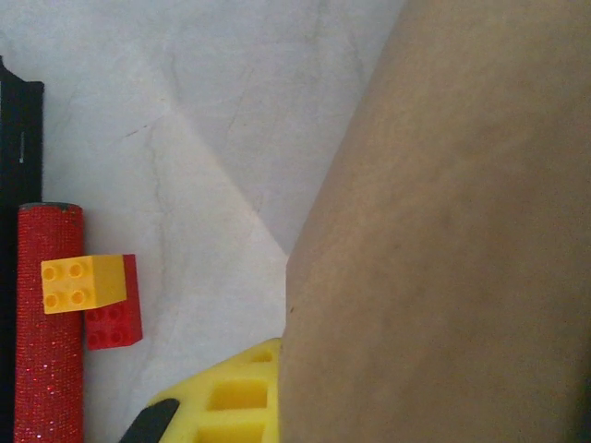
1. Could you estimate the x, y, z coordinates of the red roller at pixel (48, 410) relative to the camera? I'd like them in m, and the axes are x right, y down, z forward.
(-0.155, 0.120, 0.230)
